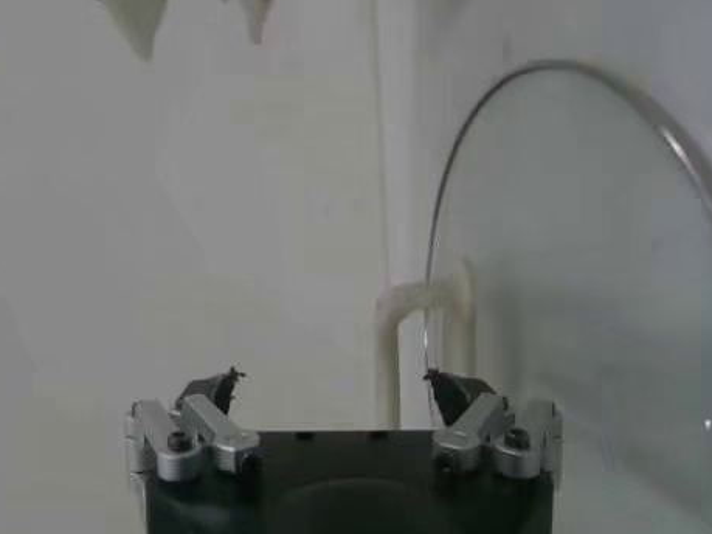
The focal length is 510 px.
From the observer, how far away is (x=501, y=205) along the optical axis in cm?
26.0

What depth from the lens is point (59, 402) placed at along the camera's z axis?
0.48 m

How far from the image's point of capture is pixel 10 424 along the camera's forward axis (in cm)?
46.4

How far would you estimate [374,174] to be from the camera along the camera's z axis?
1.816ft

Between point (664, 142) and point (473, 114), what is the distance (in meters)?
0.14

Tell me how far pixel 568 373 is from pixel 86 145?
0.47 metres

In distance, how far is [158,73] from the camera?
19.69 inches

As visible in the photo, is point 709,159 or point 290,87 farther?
point 290,87

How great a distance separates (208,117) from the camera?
51.3 cm

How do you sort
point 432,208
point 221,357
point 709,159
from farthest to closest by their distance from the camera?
point 221,357
point 432,208
point 709,159

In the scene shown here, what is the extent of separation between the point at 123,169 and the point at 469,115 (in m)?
0.36

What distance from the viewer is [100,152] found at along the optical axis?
1.588 feet

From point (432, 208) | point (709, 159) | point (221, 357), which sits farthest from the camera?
point (221, 357)

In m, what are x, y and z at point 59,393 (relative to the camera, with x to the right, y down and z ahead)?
(-0.293, 0.125, 0.477)

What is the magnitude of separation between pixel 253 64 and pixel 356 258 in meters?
0.23

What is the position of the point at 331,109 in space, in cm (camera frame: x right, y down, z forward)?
(-2.8, -16.8, 54.3)

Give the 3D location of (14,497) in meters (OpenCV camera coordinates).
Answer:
(-0.333, 0.225, 0.466)

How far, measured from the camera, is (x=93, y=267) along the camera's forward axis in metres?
0.48

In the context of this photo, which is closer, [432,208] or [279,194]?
[432,208]

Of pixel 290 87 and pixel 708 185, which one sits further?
pixel 290 87

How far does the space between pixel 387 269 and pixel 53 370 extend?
353mm

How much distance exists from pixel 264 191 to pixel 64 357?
260 mm

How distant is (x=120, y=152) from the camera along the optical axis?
489 millimetres
